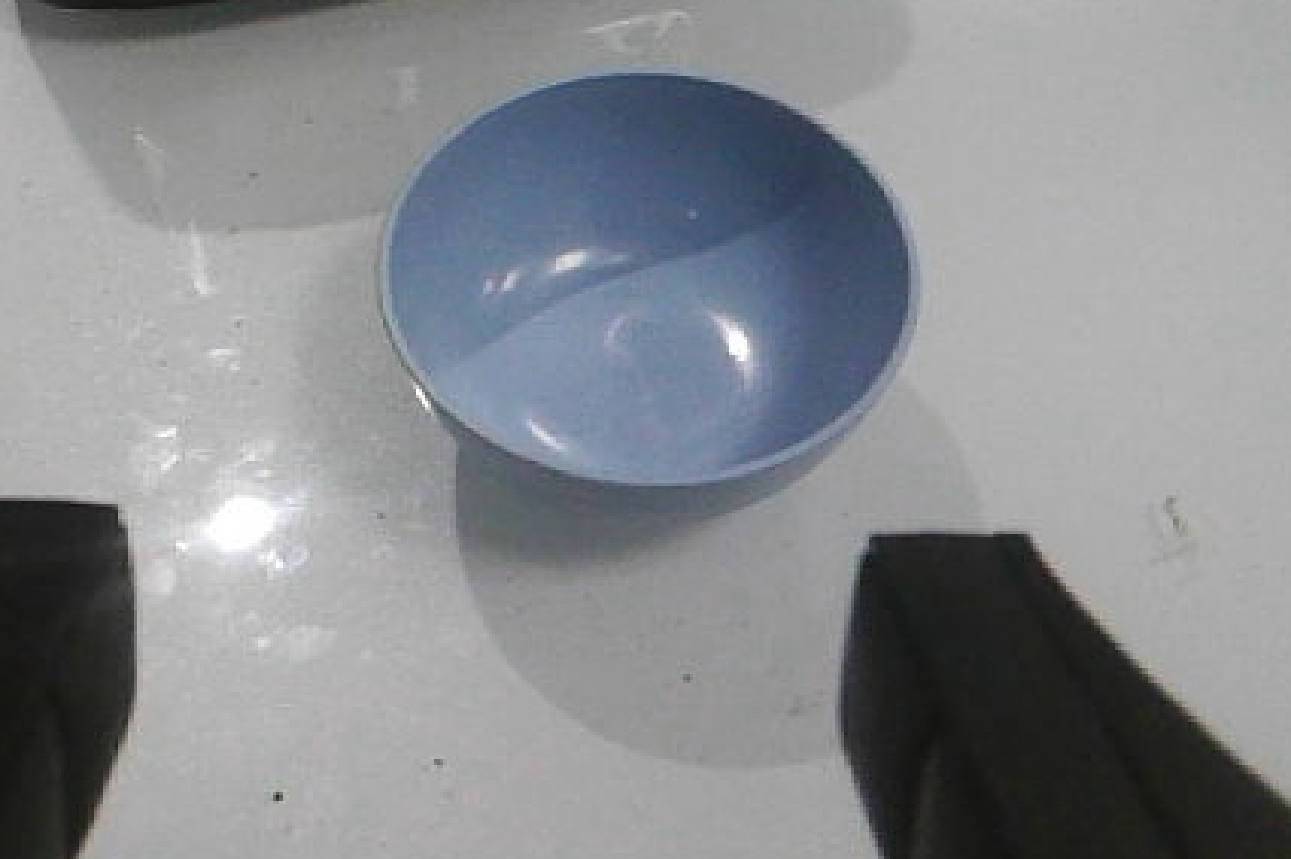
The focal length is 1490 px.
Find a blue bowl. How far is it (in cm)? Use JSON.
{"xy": [651, 283], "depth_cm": 42.9}
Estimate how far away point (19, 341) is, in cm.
43.4
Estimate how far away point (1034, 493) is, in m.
0.391
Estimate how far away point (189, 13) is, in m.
0.520
